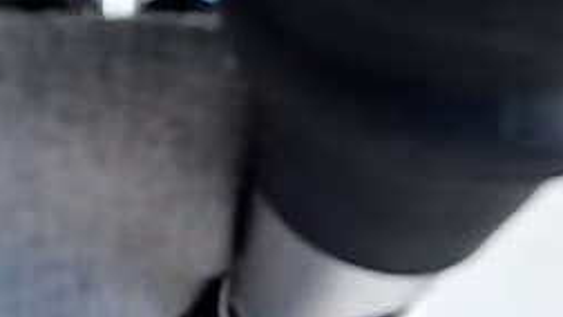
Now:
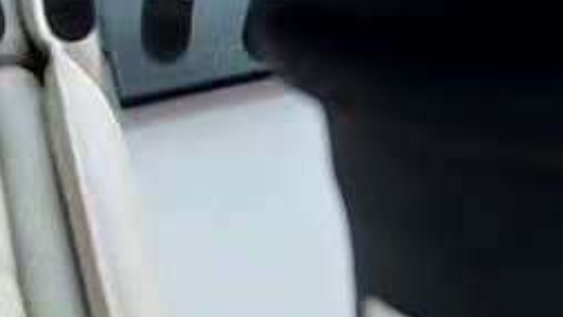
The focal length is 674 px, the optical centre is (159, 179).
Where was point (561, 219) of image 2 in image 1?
on the gripper
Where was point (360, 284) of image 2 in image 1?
on the gripper
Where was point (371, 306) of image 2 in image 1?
on the gripper
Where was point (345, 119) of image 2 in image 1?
on the gripper
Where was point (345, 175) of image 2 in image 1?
on the gripper
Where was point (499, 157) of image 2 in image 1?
on the gripper
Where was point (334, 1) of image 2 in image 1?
on the gripper
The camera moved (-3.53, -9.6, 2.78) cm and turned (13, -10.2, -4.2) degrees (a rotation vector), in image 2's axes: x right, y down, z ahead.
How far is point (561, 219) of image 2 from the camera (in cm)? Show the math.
Match in image 1: it moves with the camera, so can't triangulate
Depth ~ 6.3 cm
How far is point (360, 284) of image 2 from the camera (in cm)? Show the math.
Match in image 1: it moves with the camera, so can't triangulate
Depth ~ 8.3 cm
